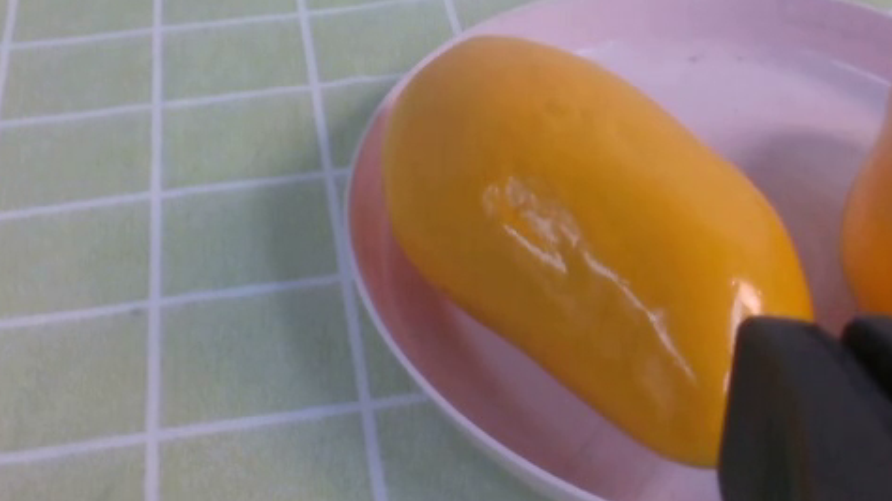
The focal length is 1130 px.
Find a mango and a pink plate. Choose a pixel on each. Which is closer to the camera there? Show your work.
Mango: pixel (556, 203), depth: about 23.3 cm
Pink plate: pixel (774, 72), depth: about 33.7 cm
Comparison: 23.3 < 33.7
Closer: mango
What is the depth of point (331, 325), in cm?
27.8
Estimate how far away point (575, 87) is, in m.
0.255
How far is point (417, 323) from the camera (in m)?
0.267
